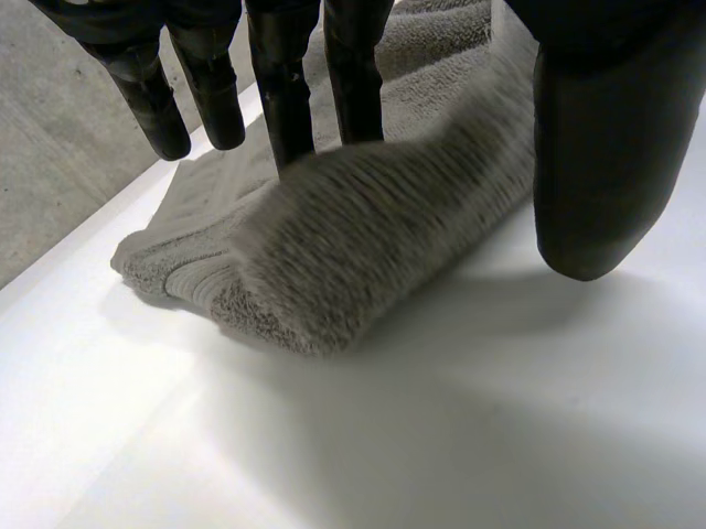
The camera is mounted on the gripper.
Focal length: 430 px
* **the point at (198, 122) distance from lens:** 71cm
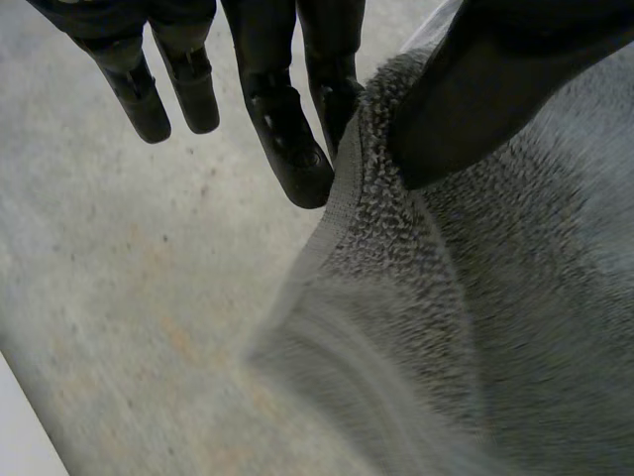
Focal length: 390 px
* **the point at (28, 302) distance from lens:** 63cm
